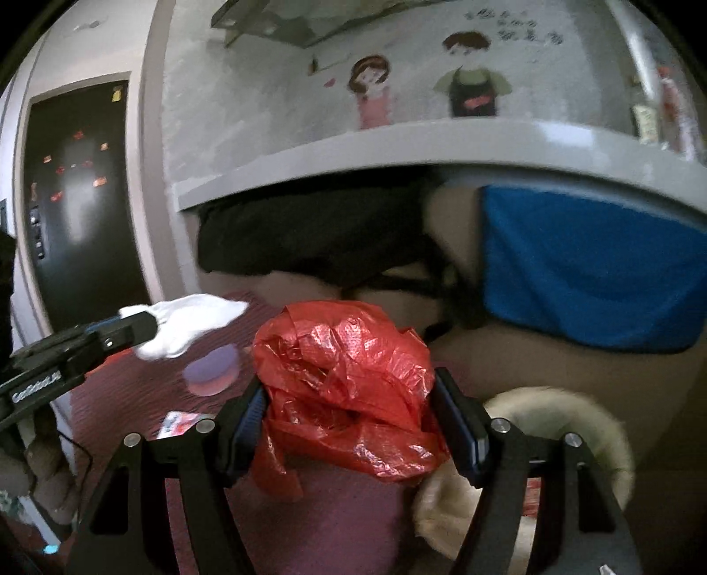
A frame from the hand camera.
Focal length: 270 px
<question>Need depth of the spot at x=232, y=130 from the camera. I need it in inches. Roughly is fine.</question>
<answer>34 in</answer>
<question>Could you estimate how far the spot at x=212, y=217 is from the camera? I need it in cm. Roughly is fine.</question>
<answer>62 cm</answer>
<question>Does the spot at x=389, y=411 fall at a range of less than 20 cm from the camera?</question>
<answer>yes</answer>
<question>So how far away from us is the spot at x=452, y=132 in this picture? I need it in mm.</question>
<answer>248 mm</answer>
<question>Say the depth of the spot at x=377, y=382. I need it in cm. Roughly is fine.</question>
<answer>10 cm</answer>
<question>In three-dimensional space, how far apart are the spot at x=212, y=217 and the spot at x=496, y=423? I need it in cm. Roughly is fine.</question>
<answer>73 cm</answer>
